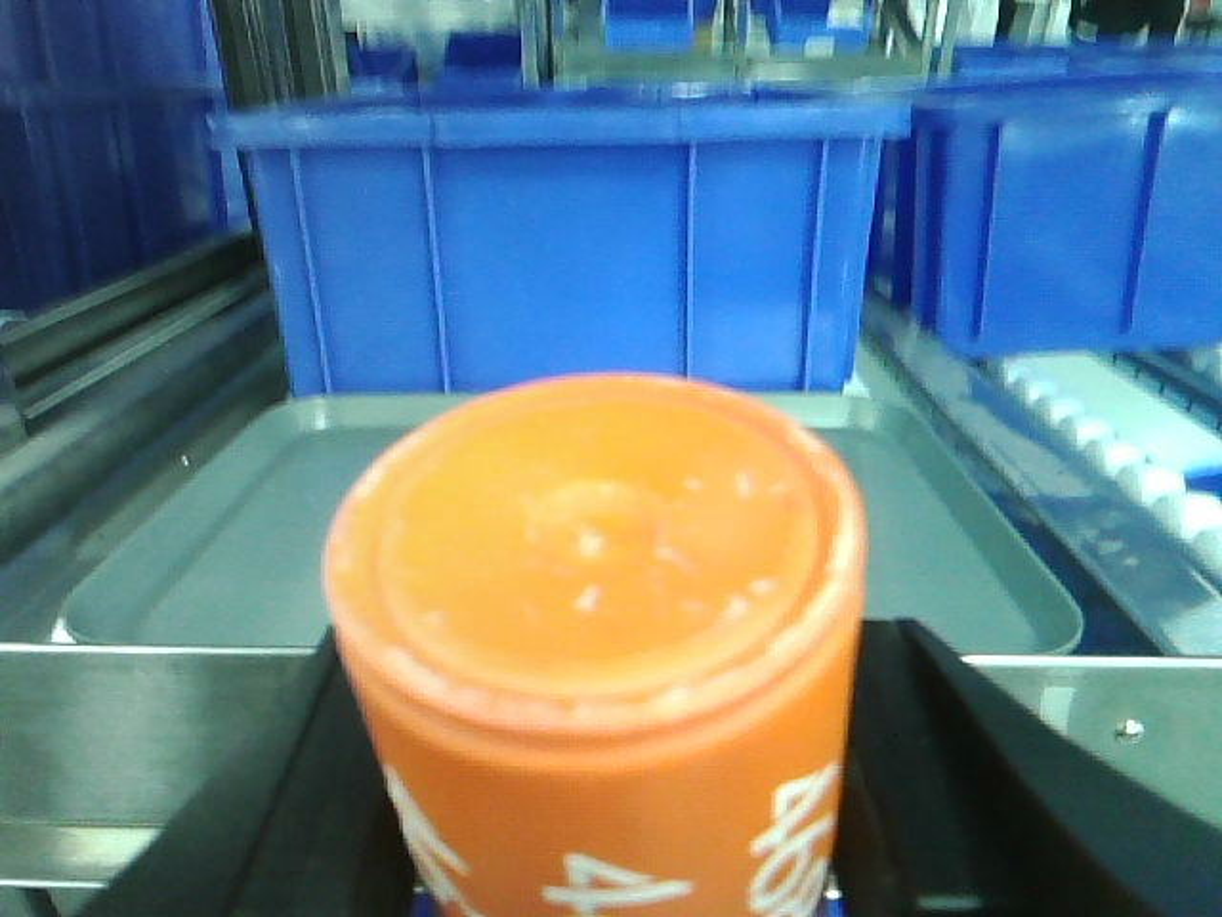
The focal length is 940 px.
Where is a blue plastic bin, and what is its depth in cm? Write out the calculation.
Pixel: (478, 247)
Endpoints: (265, 246), (865, 239)
Span in the image = sqrt((865 - 265)^2 + (246 - 239)^2) = 600 px
Real span: about 31.5 cm
Distance from the camera = focal length * real span / span in the image = 940 * 31.5 / 600 = 49.4 cm
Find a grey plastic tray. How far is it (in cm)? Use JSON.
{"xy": [218, 572], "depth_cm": 39.2}
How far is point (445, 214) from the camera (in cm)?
49.0
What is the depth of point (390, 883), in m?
0.089
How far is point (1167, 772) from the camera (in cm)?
30.2
